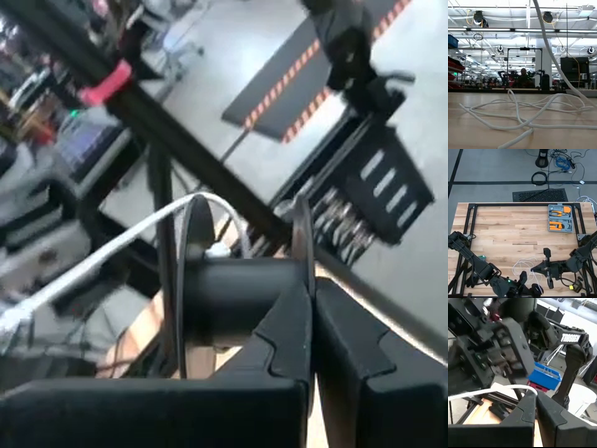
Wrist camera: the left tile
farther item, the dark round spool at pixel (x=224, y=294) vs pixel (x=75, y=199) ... pixel (x=75, y=199)
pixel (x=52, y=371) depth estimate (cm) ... 56
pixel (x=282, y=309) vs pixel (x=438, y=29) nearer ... pixel (x=282, y=309)
